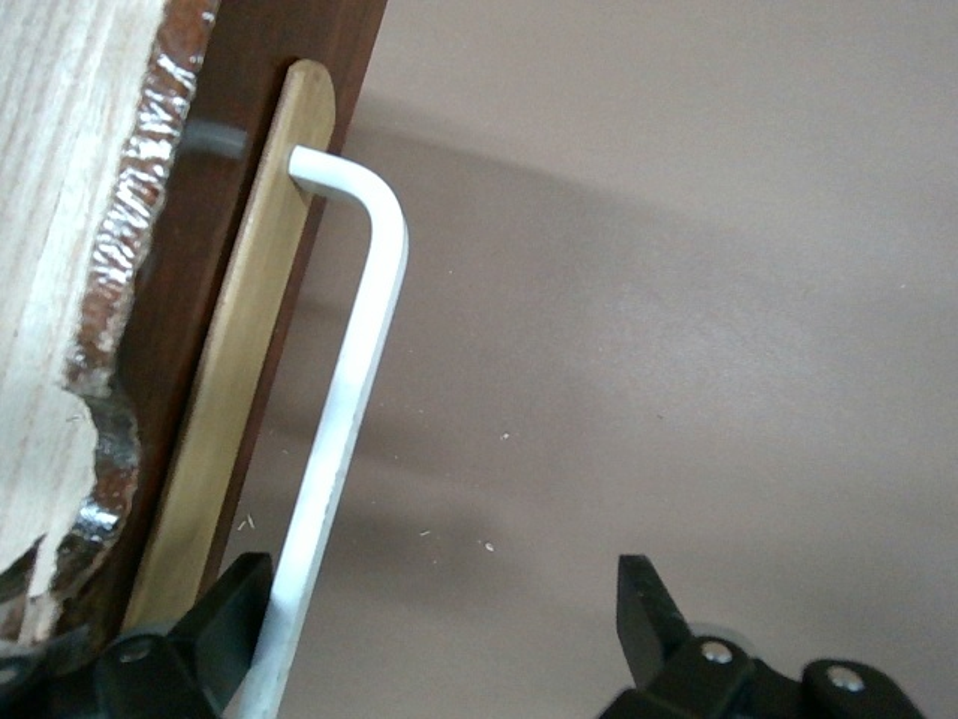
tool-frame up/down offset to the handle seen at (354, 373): 63 mm up
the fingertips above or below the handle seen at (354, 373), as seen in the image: below
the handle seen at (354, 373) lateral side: left
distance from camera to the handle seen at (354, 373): 134 mm
